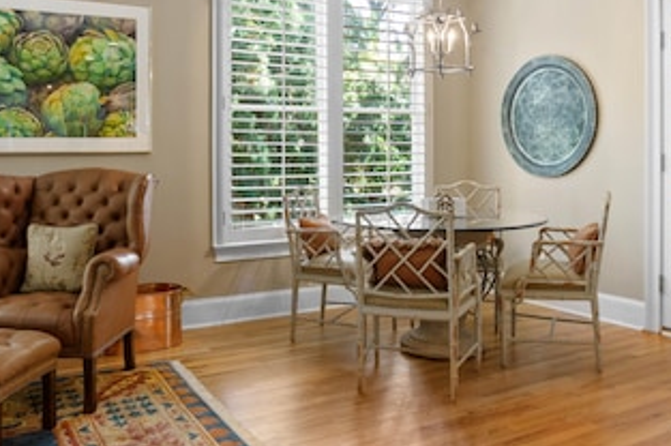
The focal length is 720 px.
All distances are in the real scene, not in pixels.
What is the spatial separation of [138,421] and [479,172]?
382cm

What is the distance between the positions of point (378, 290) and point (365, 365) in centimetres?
58

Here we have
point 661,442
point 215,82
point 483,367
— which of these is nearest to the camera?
point 661,442

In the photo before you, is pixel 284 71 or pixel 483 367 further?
pixel 284 71

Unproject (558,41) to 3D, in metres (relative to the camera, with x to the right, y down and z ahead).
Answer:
(1.69, -1.38, 5.40)

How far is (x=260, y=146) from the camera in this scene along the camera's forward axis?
17.1 ft

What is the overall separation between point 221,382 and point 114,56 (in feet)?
7.24

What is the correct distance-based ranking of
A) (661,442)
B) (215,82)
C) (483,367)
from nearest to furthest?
(661,442)
(483,367)
(215,82)

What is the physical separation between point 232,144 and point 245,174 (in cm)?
24

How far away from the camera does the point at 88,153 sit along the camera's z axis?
4608mm

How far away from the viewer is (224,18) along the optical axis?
4.98m

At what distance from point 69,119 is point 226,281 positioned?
1.56m

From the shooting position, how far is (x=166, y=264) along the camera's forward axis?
16.2 feet

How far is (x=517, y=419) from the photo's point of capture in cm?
339

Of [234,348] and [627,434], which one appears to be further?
[234,348]

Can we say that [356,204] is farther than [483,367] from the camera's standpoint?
Yes

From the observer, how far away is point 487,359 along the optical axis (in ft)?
14.1

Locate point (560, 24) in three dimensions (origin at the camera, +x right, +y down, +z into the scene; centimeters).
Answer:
(170, -150, 537)

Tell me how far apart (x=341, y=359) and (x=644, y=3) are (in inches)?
121

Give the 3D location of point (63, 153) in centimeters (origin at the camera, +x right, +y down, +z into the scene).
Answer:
(-172, -45, 453)

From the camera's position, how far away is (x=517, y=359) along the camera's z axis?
4.29m

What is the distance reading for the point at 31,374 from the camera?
3.03m

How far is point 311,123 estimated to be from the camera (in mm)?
5428
